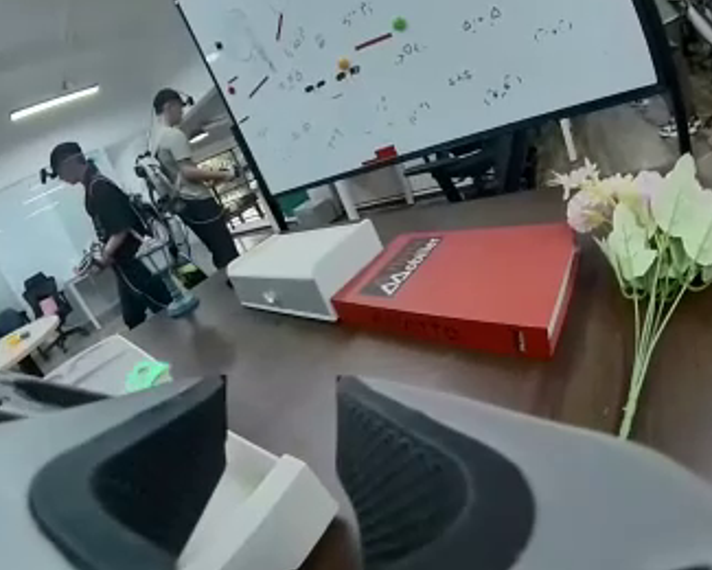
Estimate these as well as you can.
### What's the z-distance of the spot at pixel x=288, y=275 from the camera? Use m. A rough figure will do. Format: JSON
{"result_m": 0.45}

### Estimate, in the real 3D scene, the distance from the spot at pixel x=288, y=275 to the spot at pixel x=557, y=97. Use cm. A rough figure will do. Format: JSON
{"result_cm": 61}

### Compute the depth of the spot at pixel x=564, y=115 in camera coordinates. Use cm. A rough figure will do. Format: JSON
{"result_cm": 57}

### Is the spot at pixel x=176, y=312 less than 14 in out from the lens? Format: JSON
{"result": false}

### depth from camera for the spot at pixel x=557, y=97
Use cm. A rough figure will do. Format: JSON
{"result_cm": 56}

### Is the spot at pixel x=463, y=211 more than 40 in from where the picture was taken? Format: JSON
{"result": false}

